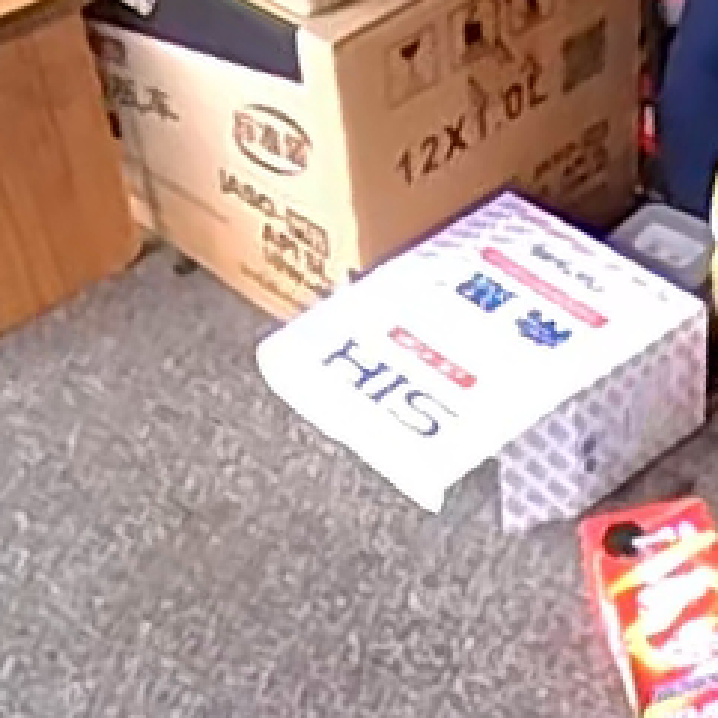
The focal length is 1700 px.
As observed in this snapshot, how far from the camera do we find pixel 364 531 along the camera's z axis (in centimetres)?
93.7

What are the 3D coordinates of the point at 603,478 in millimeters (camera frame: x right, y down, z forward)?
(133, 65, 926)

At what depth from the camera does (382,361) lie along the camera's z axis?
2.962ft

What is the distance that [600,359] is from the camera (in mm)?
890

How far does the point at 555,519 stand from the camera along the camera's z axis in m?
0.911

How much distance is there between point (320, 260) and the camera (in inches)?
39.04

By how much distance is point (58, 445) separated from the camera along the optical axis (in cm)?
101.2

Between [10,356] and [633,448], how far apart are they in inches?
15.80

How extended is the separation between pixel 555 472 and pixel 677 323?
10.3 cm

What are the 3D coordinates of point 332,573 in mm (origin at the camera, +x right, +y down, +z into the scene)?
(-14, 115, 917)

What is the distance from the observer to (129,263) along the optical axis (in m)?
1.141

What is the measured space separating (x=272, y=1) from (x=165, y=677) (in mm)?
358

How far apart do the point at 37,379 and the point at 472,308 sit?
0.294m

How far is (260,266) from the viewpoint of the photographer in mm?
1055

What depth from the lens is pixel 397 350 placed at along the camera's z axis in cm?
90.7

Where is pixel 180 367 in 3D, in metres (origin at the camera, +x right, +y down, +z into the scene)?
(-0.111, 0.005, 1.051)

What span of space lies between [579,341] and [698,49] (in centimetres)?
19.6
